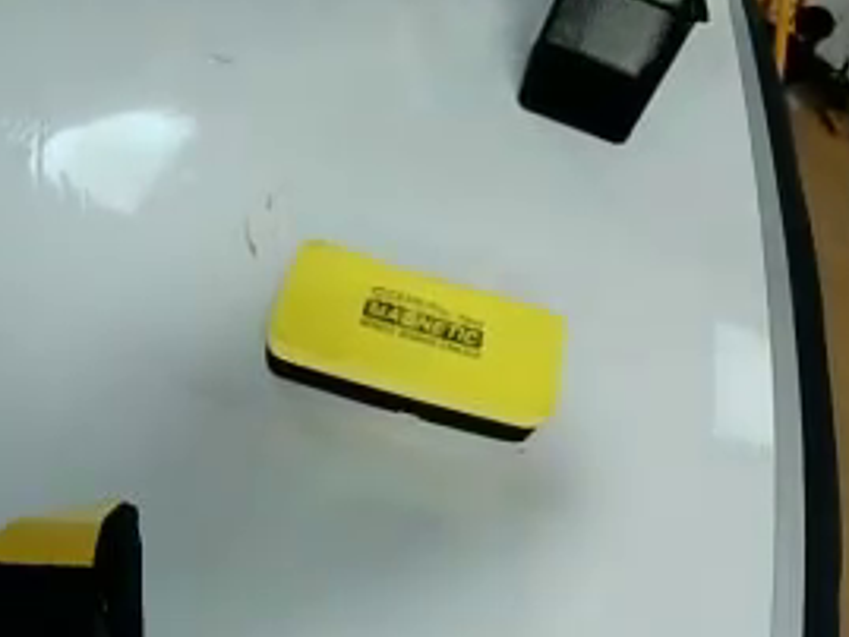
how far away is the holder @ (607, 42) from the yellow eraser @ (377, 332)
about 8.0 in
